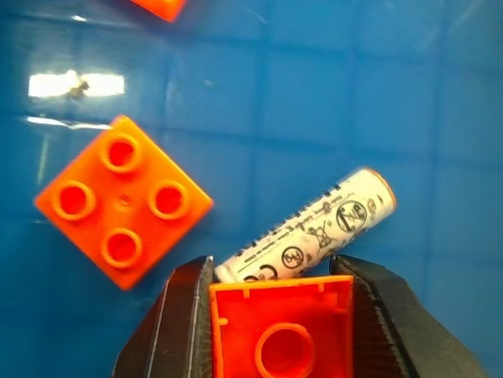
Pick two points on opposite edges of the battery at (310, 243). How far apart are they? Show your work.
Physical size ≈ 1.4 cm
Endpoints: (292, 216), (321, 259)
Size in pixels = √((321 - 292)² + (259 - 216)²) = 52 px
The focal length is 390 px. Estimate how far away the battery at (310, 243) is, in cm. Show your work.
Distance from the camera = focal length × physical size / size in pixels = 390 × 1.4 / 52 = 10.5 cm
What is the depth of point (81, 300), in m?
0.109
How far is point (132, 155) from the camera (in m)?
0.098
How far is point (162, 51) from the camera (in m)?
0.116
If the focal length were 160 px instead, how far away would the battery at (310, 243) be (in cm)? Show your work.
Distance from the camera = focal length × physical size / size in pixels = 160 × 1.4 / 52 = 4.3 cm
